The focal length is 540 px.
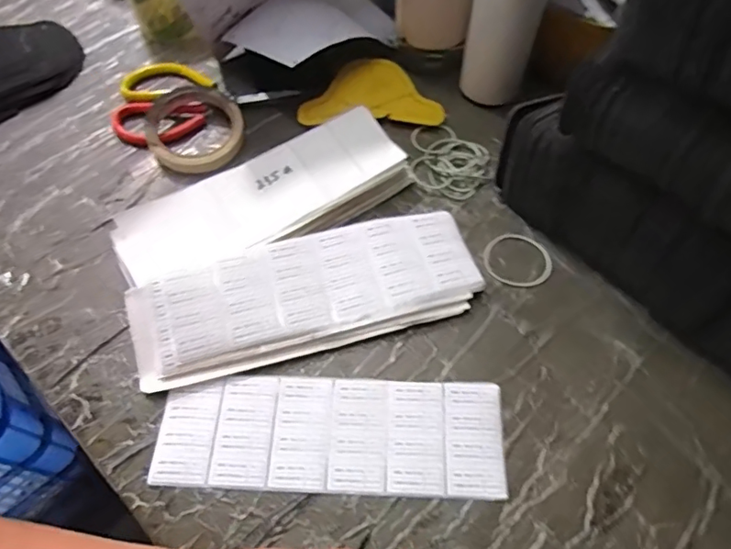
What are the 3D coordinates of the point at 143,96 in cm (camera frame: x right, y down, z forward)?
(-23.5, -18.8, 56.8)

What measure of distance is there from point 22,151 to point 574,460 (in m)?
0.587

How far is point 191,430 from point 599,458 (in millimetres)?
302

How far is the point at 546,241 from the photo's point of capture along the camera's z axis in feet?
1.564

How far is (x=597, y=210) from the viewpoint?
1.403ft

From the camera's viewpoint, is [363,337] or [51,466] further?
[51,466]

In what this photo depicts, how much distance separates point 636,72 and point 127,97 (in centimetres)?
48.7

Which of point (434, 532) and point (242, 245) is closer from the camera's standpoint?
point (434, 532)

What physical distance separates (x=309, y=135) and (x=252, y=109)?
94 millimetres

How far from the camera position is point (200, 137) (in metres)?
0.552

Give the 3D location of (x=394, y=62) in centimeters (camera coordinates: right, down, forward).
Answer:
(3.2, -22.9, 58.1)

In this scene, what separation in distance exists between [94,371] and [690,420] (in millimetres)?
460

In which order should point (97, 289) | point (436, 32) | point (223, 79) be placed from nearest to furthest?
point (97, 289)
point (436, 32)
point (223, 79)

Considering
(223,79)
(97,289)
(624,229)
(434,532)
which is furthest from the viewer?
(223,79)

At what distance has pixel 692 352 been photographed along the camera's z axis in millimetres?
427

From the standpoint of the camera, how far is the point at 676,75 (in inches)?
12.46

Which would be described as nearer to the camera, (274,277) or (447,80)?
(274,277)

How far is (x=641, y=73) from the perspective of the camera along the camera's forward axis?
0.334 meters

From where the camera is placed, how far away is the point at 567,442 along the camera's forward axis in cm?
39.6

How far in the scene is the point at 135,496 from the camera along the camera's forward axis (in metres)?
0.379

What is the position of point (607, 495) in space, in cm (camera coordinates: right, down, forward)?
(17.0, 15.5, 37.6)

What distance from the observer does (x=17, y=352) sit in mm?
436

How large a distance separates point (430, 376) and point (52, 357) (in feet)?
0.996
